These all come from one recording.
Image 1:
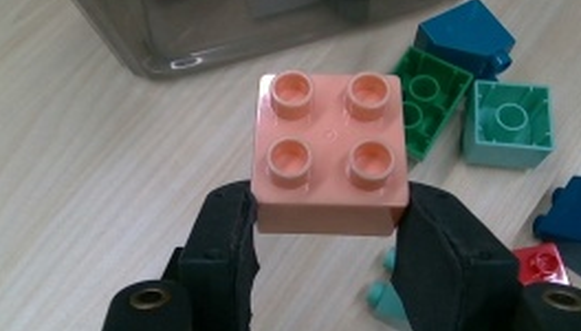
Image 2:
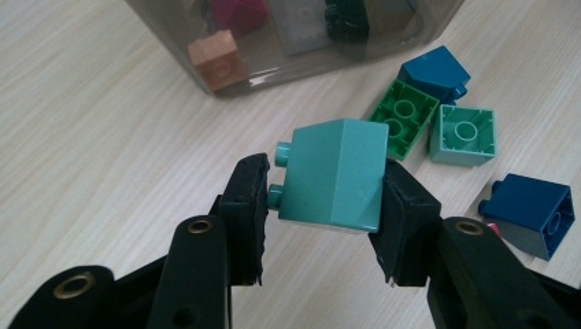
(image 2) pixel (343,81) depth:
9 inches.
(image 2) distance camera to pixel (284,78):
9 inches.
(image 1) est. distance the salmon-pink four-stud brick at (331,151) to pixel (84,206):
6 inches.
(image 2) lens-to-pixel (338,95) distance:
9 inches.
